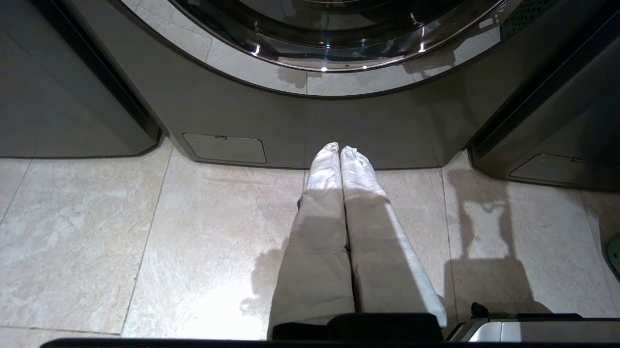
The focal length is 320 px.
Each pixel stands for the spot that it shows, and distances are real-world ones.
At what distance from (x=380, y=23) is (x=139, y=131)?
556mm

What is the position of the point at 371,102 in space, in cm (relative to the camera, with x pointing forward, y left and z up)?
(51.9, -9.8, 12.0)

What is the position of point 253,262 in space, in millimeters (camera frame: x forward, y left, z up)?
(702, 124, -184)

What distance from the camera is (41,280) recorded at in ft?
2.282

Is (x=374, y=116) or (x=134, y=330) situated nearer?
(x=374, y=116)

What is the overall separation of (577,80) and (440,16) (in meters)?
0.264

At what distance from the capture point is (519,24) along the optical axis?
1.257ft

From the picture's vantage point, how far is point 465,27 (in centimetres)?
38.9

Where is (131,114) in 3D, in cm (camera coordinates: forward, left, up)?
(65.5, 36.3, 12.8)

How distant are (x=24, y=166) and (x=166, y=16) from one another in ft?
2.279

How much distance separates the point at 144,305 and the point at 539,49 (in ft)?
2.679

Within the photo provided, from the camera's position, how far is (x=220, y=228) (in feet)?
2.400

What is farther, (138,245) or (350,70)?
(138,245)

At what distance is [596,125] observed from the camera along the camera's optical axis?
21.48 inches

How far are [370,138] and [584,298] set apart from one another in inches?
22.09

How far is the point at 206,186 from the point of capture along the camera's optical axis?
2.530 ft

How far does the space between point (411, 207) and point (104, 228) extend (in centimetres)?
70.3

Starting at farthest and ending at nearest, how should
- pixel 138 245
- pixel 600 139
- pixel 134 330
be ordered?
pixel 138 245 > pixel 134 330 > pixel 600 139

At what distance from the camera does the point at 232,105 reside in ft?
1.777

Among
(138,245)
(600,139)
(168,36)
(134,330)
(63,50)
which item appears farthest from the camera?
(138,245)

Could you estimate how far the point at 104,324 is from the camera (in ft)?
2.154

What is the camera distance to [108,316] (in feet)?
2.176

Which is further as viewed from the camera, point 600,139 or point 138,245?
point 138,245
